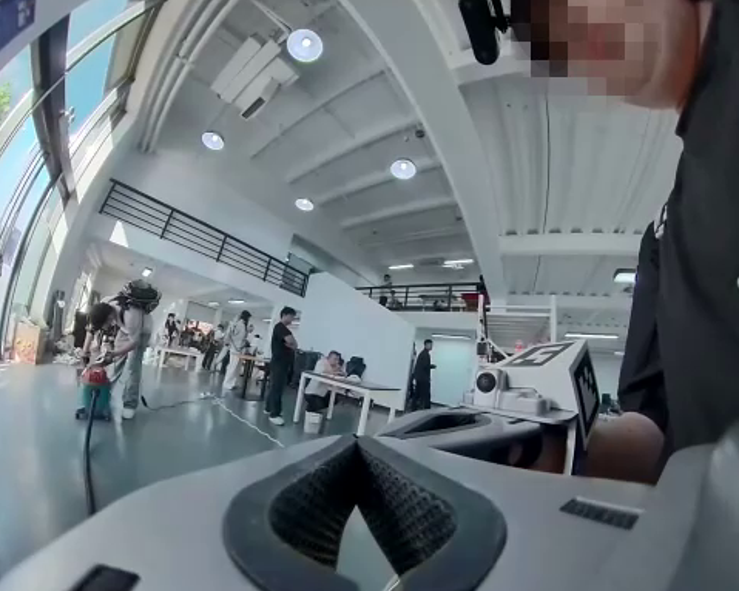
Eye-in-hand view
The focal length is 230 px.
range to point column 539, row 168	154.0 cm
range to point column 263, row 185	639.1 cm
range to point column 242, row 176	582.8 cm
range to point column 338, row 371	350.9 cm
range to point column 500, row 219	222.8 cm
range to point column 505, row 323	195.6 cm
